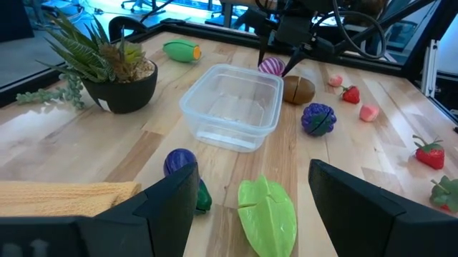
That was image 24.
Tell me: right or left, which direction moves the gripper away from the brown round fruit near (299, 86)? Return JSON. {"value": "left"}
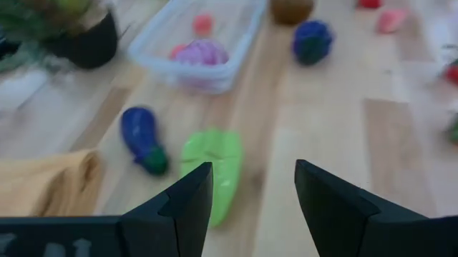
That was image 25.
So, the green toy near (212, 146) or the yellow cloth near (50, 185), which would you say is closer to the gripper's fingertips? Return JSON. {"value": "green toy"}
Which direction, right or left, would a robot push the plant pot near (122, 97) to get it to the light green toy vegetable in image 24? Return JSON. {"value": "right"}
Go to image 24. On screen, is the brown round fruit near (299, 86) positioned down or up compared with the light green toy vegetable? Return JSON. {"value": "up"}
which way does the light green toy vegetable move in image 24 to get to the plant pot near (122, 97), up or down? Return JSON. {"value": "up"}
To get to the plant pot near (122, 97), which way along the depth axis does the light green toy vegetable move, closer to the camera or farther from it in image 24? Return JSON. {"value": "farther"}
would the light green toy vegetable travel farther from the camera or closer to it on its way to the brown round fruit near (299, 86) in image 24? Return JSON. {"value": "farther"}
